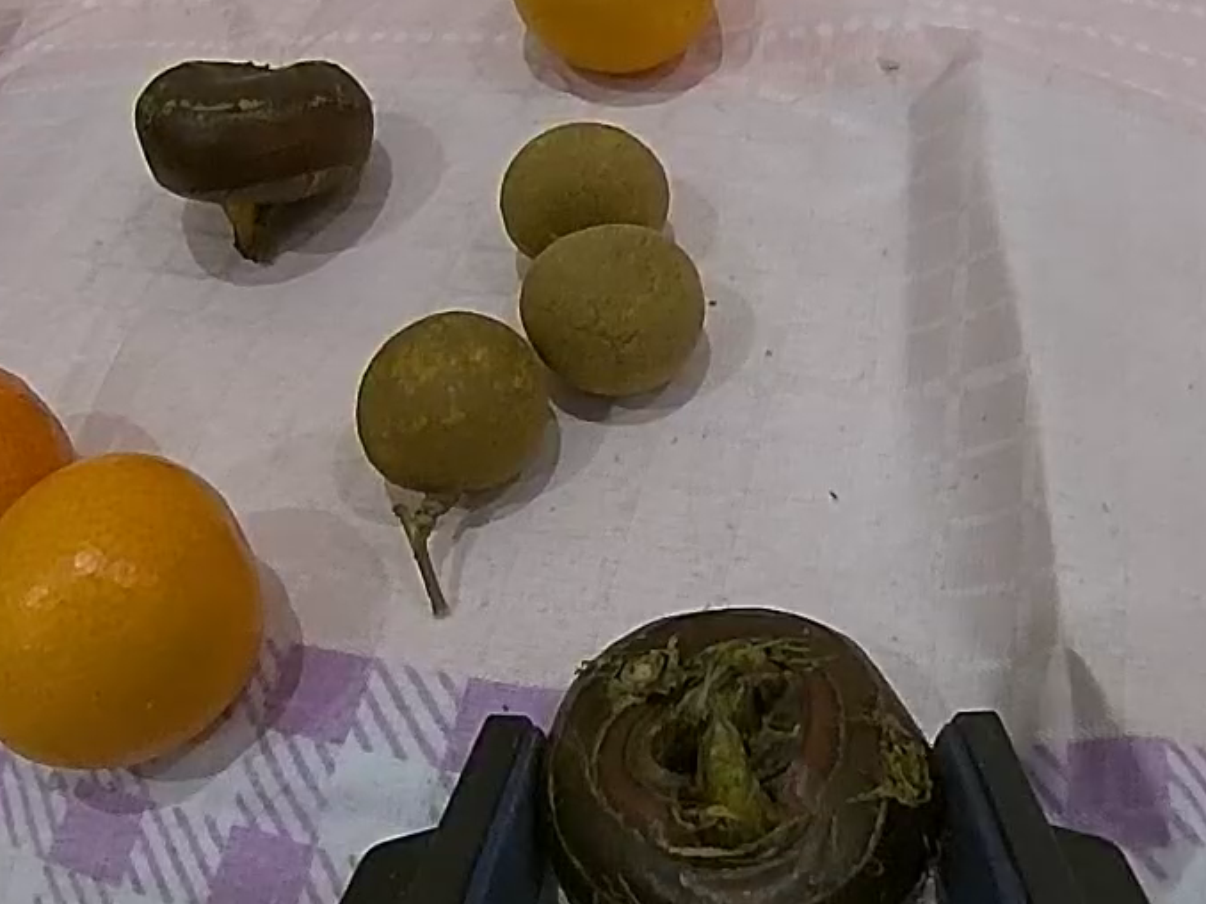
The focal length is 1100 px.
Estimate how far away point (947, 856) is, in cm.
10.7
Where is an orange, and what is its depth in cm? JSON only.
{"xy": [116, 613], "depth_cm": 10.7}
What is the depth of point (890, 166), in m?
0.179
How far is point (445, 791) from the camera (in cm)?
12.6
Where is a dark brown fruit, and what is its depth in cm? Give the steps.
Location: (739, 782)
Edge pixels: (550, 824), (929, 772)
Span in the image = √((929 - 550)² + (824 - 772)²) = 383 px
Physical span ≈ 3.9 cm
Distance = focal length × physical span / span in the image = 1100 × 3.9 / 383 = 11.2 cm
